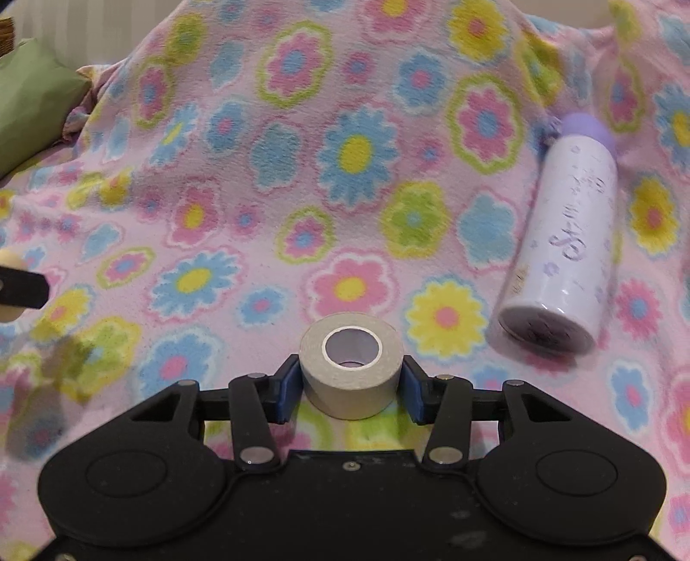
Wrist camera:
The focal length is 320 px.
Quick one: depth of the surface at (440, 343)? (in centimeters) Answer: 17.7 centimetres
Depth reading at the surface at (127, 227)? (in centimeters) Answer: 23.3 centimetres
Depth reading at the surface at (479, 178)? (in centimeters) Answer: 23.0 centimetres
Would you say the surface at (514, 286) lies more than 40 centimetres from where the camera is? Return a boolean. Answer: false
depth from camera for the surface at (195, 307)
(in centimeters) Answer: 18.2 centimetres
What's the depth of the surface at (494, 39) in this frame? (in centimeters) Answer: 19.4 centimetres
Tell me how far into the scene the surface at (188, 33) sits, measured from the camera. (in centimeters) Answer: 20.0 centimetres
What's the distance between the surface at (127, 227) and the surface at (514, 286)? (in centimeters) Answer: 30.2 centimetres
